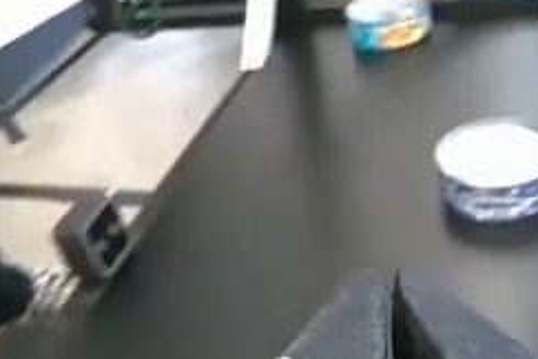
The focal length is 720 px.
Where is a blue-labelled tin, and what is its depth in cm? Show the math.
Location: (390, 12)
Endpoints: (347, 26), (430, 12)
Apparent size = sqrt((430 - 347)^2 + (26 - 12)^2) = 84 px
True size ≈ 8.3 cm
Distance from the camera = focal length * true size / apparent size = 720 * 8.3 / 84 = 71.1 cm
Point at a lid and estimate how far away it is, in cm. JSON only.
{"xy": [494, 154], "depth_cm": 49.4}
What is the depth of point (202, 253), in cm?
50.3
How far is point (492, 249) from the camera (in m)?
0.460
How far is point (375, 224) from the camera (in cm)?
49.8
